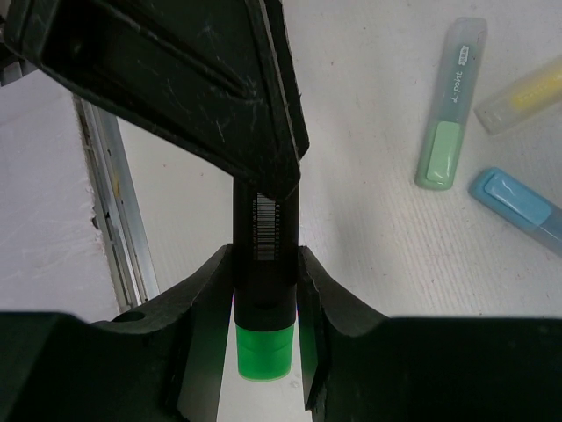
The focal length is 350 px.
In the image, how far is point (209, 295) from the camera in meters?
0.09

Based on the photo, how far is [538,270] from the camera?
230mm

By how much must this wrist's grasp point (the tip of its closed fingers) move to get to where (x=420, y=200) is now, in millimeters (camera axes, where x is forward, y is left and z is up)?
(101, -108, 28)

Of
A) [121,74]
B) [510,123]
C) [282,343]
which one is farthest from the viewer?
[510,123]

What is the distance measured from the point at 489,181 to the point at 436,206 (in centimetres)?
3.7

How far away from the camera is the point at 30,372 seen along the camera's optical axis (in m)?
0.03

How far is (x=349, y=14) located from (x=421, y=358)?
0.29m

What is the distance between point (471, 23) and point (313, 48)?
111 mm

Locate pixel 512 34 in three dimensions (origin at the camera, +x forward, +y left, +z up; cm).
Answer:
(23.5, -15.9, 12.5)

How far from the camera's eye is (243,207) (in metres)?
0.13

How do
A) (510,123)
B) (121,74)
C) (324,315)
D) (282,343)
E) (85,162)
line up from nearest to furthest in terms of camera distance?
(324,315), (121,74), (282,343), (510,123), (85,162)

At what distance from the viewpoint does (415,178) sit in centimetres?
24.9

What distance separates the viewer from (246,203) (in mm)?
130

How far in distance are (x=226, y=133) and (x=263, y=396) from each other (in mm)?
247

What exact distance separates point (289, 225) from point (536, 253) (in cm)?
19.7

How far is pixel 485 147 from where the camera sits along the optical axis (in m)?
0.24

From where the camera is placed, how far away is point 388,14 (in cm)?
25.6

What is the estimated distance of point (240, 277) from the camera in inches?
5.34

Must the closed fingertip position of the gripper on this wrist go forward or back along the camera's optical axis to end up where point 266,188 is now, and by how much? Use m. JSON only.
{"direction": "back", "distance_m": 0.036}

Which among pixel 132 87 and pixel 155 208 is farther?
pixel 155 208

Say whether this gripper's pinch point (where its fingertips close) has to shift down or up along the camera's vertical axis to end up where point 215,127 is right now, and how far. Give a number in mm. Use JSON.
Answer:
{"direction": "up", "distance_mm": 43}

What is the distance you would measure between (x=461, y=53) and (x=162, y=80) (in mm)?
217

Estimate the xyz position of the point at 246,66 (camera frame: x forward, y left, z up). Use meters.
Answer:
(0.097, 0.010, 0.042)

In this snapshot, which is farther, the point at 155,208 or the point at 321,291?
the point at 155,208

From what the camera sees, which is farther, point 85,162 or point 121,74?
point 85,162

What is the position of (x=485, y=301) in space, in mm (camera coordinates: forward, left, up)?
(239, -143, -60)

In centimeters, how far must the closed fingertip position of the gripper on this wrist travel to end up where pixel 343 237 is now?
12.7
